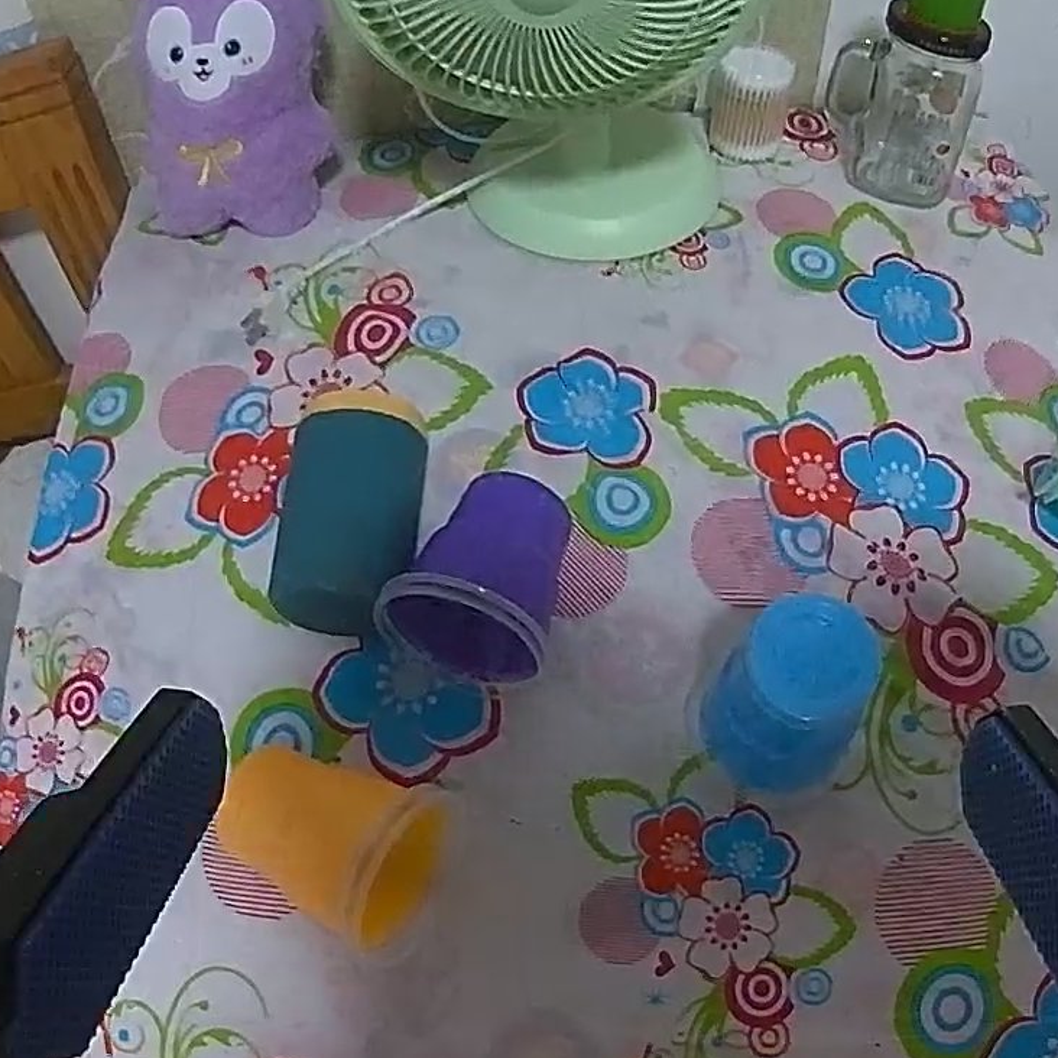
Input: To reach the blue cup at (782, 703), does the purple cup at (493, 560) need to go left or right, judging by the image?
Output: Right
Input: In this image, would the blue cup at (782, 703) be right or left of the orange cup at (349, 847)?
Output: Right
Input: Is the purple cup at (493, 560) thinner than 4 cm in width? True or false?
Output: False
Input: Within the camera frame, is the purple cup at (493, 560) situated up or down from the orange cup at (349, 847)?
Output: Up
